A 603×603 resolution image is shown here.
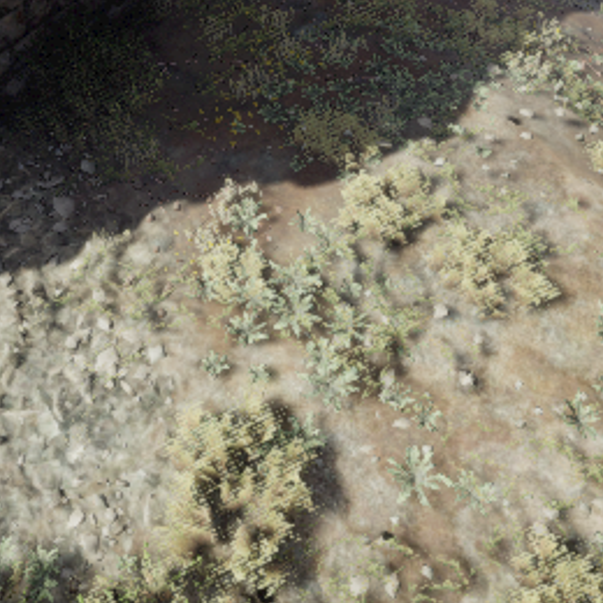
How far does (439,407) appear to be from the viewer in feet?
18.9

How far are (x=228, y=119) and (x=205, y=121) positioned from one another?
0.24 metres

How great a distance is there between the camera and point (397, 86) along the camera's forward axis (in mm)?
7120

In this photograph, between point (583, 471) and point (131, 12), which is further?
point (131, 12)

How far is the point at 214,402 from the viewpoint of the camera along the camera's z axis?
5754 millimetres

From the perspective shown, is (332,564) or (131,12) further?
(131,12)

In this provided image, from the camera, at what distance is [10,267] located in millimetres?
6357

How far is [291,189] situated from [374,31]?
238 centimetres

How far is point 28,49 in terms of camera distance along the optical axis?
7007mm

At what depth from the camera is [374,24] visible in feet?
25.9

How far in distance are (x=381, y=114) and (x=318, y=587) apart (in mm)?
4214

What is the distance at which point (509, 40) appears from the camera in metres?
7.99

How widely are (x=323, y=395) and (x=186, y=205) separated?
7.03 ft

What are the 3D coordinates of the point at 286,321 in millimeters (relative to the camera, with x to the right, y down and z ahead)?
(-159, 110, 6060)

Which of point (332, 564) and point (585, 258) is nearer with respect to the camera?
point (332, 564)

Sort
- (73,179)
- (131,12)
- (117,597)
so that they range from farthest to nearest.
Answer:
(131,12) → (73,179) → (117,597)

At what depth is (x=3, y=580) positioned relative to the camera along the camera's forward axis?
200 inches

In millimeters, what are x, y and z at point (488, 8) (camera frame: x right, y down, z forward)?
(2044, -3291, 8352)

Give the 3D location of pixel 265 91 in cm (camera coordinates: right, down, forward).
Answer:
(-36, -215, 741)

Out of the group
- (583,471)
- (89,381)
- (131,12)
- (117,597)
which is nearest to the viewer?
(117,597)

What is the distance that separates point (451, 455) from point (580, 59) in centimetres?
488

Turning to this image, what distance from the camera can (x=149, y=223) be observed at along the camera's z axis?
21.9 feet

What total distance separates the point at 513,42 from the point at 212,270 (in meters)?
4.29
